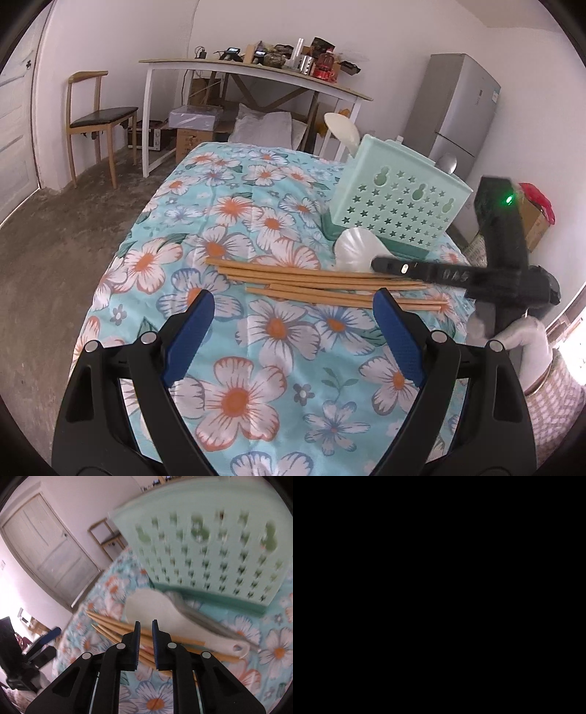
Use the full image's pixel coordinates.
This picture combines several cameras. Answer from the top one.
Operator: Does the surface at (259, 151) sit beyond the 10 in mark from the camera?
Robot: yes
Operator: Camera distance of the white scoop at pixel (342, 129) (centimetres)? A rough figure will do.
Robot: 25 cm
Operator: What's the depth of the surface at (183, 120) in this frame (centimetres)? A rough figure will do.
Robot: 106 cm
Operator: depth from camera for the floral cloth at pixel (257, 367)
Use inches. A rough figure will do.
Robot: 5 in
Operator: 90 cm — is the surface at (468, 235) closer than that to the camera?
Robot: no
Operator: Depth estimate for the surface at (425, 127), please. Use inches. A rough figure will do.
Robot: 66 in
